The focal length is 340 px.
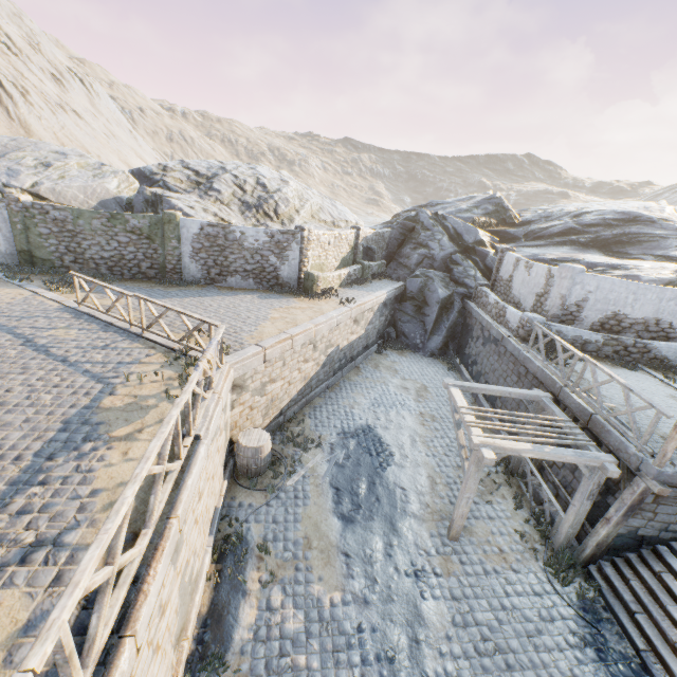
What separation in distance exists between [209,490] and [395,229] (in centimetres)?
2296

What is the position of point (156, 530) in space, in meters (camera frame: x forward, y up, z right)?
(4.66, -2.64, -2.51)

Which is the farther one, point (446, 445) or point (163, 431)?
point (446, 445)

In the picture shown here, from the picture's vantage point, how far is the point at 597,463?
7.63 meters

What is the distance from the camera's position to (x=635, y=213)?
78.7ft

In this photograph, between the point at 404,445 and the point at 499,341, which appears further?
the point at 499,341

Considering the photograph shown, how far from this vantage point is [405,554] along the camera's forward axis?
826 cm

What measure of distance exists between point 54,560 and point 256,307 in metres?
10.9

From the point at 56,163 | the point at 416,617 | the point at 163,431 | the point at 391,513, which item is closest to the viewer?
the point at 163,431

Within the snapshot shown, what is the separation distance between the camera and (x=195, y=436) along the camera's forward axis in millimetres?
6379

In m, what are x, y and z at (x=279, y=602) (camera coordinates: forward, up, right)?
(6.98, -5.44, -1.21)

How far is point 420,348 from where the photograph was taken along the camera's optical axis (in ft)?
66.4

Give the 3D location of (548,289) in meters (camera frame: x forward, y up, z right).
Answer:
(13.98, 2.03, 8.67)

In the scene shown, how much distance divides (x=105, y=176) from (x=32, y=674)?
21980mm

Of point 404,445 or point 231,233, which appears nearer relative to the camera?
point 404,445

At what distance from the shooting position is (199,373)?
6.46 m

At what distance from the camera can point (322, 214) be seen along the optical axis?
2794 centimetres

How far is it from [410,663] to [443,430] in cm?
789

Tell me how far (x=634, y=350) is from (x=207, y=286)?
18252 millimetres

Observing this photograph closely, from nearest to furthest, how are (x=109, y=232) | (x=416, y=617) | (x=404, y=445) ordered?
(x=416, y=617), (x=404, y=445), (x=109, y=232)

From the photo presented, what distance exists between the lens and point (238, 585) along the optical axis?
23.6ft

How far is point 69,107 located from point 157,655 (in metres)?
63.4

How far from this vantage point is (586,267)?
20.0 m
